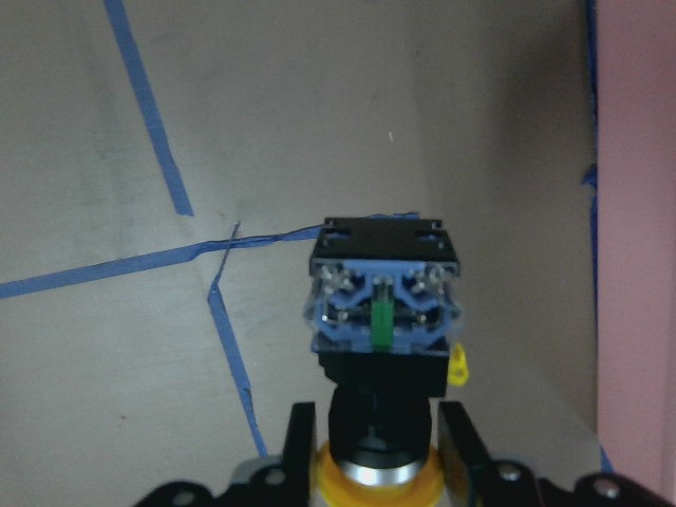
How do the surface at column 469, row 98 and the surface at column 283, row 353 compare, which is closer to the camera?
the surface at column 469, row 98
